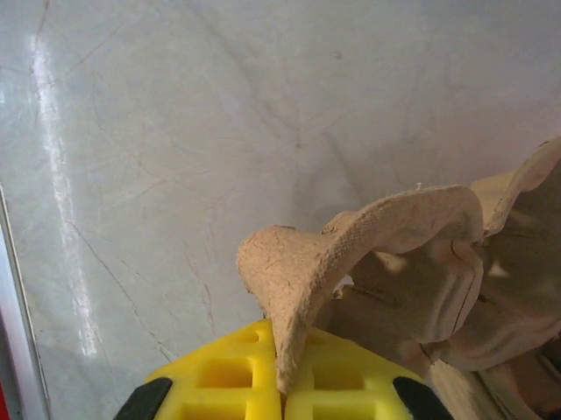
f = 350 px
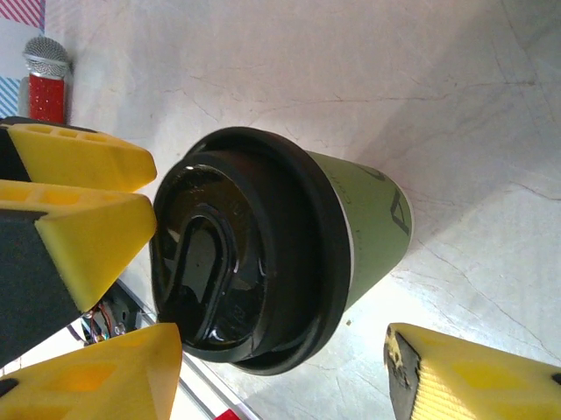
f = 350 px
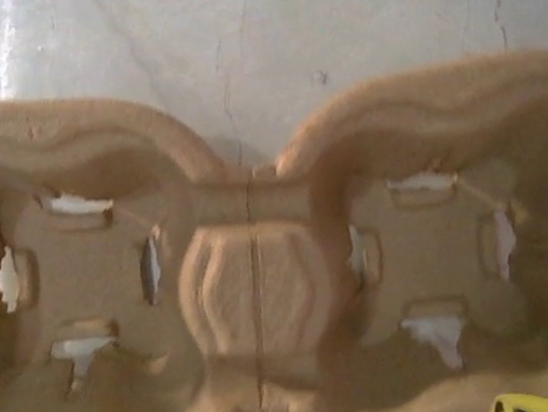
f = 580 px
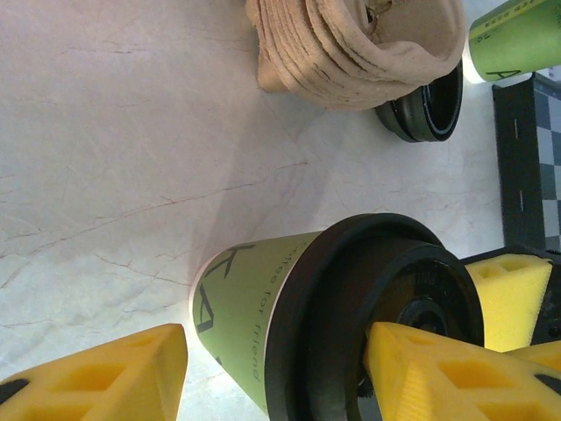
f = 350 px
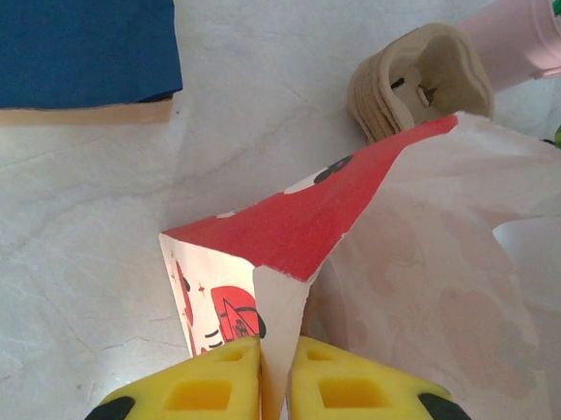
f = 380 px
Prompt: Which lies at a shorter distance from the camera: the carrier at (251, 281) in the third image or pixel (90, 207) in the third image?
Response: the carrier at (251, 281) in the third image

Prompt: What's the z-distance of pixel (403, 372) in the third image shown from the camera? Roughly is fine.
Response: ~17 centimetres

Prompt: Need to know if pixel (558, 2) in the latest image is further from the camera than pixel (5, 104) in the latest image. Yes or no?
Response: yes

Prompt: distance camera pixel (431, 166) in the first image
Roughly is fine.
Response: ~22 centimetres

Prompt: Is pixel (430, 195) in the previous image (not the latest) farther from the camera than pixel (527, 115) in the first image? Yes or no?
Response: yes

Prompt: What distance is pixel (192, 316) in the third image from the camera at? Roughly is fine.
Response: ~15 centimetres

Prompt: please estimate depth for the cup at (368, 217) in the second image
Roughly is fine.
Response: ~13 centimetres

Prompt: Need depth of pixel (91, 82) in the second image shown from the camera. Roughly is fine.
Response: ~43 centimetres

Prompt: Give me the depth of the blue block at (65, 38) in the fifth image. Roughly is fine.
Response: ~26 centimetres

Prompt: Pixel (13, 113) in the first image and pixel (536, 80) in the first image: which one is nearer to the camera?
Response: pixel (13, 113) in the first image

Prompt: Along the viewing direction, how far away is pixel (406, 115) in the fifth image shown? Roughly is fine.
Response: ~30 centimetres

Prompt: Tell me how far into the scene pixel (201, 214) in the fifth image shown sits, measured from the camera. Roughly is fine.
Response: ~33 centimetres

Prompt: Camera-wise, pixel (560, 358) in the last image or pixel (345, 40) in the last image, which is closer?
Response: pixel (560, 358) in the last image

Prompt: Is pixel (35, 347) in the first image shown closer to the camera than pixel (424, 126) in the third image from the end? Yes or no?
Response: no

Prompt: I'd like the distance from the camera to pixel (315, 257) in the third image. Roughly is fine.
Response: ~15 centimetres

